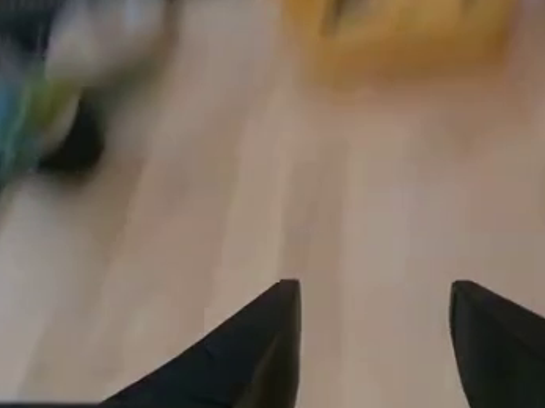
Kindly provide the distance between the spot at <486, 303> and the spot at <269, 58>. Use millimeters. 434 millimeters
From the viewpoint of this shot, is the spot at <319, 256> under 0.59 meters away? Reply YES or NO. YES
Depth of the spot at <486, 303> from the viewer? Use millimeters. 88 millimeters
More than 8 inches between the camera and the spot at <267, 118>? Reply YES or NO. YES
